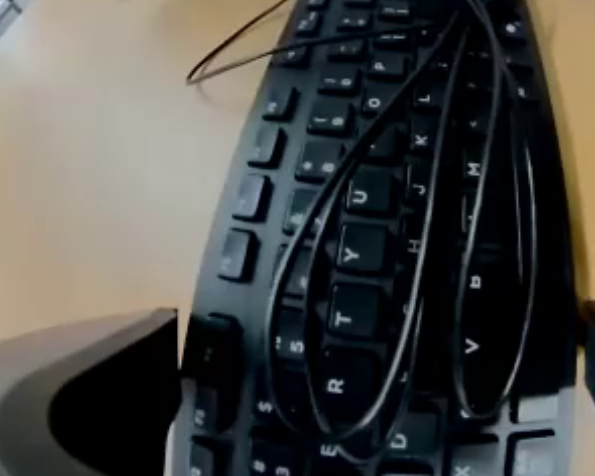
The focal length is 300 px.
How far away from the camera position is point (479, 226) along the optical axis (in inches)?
3.56

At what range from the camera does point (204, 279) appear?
4.90 inches

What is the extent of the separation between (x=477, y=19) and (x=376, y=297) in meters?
0.128

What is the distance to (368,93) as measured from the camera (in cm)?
10.9

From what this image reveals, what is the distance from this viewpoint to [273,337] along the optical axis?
0.112 metres

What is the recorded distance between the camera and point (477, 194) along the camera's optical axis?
9.2 centimetres

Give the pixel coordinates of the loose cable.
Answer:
(436,160)

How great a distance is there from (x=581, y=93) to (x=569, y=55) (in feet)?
0.090

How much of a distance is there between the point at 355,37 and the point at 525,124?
0.273ft

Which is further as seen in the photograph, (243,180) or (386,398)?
(243,180)

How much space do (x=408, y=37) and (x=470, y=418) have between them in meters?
0.146

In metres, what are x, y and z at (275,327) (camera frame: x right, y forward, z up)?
(-0.008, 0.113, -0.032)

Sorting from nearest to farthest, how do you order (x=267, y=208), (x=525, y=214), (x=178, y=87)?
(x=525, y=214) < (x=267, y=208) < (x=178, y=87)

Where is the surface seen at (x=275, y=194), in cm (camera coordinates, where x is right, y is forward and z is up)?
(-0.9, 11.9, 1.6)

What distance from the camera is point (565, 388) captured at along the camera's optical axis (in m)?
0.072

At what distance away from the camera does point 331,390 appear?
0.278ft

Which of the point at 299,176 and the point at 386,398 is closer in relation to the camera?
the point at 386,398

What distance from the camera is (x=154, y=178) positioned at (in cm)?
16.2
